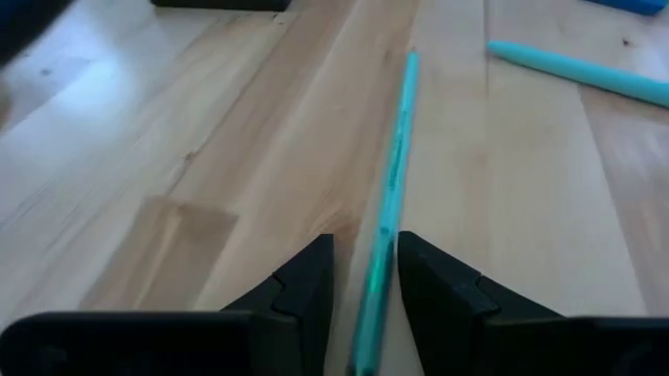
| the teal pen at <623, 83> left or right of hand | right |
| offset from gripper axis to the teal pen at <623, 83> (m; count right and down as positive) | (0.12, -0.05) |
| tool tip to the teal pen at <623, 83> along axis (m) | 0.06 |
